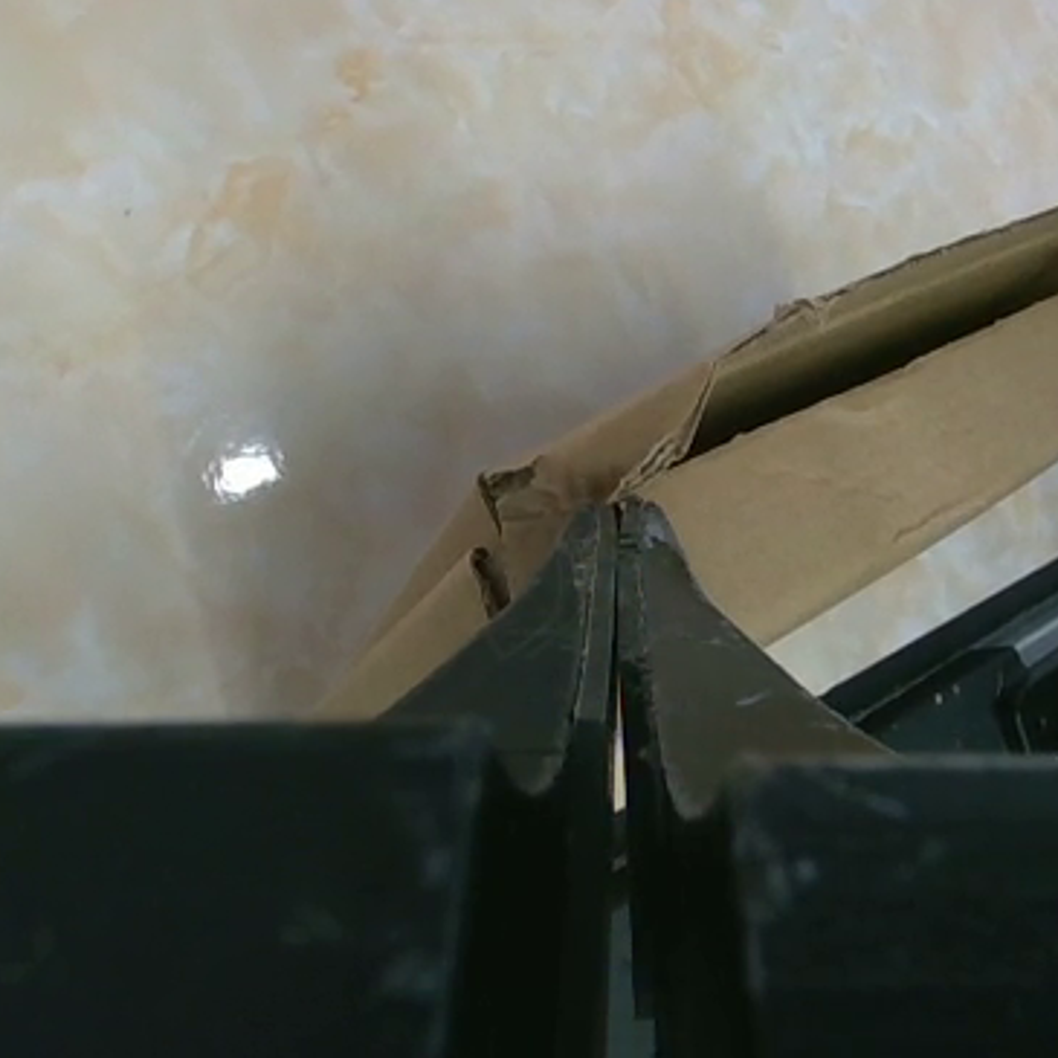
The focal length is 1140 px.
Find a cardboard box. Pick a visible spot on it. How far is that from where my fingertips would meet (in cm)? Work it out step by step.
Where the fingertips would meet: at (618, 533), depth: about 14.9 cm
Cardboard box: at (897, 401), depth: about 20.9 cm
Forward = object depth - fingertip depth = 20.9 - 14.9 = 6.0 cm
Right of the fingertips: about 5.2 cm
Down from the fingertips: about -1.7 cm
Total distance = sqrt(forward^2 + right^2 + down^2) = sqrt(6.0^2 + 5.2^2 + (-1.7)^2) = 8.1 cm
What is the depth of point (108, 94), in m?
0.259
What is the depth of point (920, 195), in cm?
43.7
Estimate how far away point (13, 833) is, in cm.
3.2
